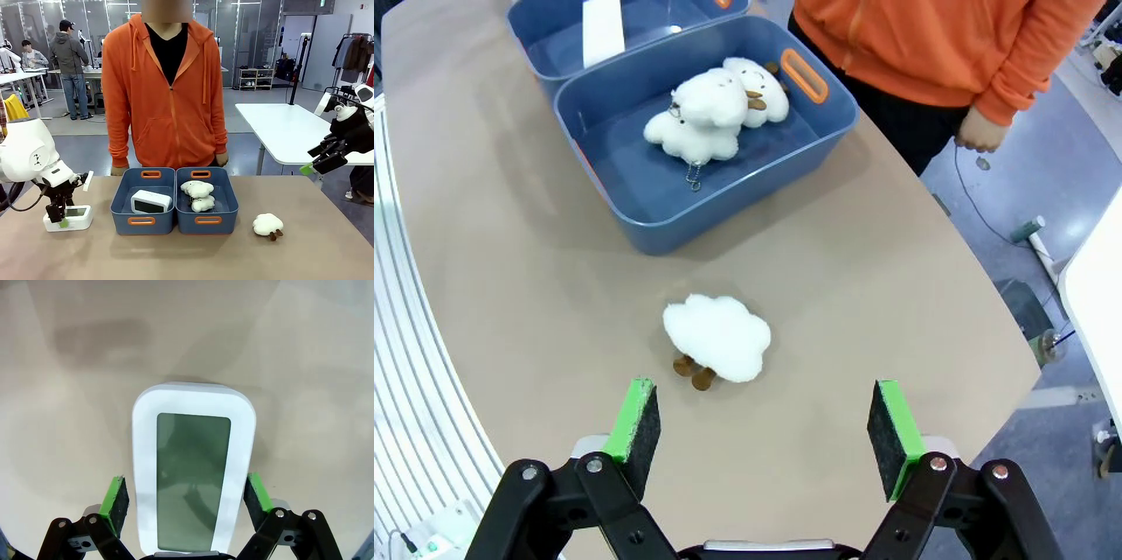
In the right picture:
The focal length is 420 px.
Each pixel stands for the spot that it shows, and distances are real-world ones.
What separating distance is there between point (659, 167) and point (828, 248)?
21.3 centimetres

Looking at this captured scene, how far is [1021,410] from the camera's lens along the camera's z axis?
143.4cm

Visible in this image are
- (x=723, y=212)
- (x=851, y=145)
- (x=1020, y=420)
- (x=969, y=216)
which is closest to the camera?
(x=723, y=212)

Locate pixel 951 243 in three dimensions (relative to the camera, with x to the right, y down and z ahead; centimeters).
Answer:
(26.3, -5.9, 50.4)

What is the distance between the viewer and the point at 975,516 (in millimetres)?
86

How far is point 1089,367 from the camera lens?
155.1 centimetres

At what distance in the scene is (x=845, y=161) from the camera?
509 millimetres

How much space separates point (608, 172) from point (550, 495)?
16.35 inches

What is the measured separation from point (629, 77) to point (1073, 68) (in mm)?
3702

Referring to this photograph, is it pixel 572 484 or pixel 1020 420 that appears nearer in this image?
pixel 572 484

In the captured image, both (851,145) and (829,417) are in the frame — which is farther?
(851,145)

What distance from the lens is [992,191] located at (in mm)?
1700

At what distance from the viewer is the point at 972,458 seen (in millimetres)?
432

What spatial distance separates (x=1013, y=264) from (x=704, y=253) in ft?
5.479

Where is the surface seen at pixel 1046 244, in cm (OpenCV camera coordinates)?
(142.4, -21.2, 166.9)

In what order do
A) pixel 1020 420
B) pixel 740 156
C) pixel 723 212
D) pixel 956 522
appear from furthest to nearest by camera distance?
pixel 1020 420 > pixel 740 156 > pixel 723 212 > pixel 956 522

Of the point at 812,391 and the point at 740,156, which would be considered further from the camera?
the point at 740,156

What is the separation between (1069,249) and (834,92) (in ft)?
6.482

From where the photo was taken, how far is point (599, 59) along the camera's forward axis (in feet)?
1.313

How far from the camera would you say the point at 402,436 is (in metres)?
0.453

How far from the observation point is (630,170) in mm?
448

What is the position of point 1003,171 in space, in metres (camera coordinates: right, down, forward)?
(1.244, -0.576, 1.756)

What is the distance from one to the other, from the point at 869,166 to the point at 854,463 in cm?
36.0
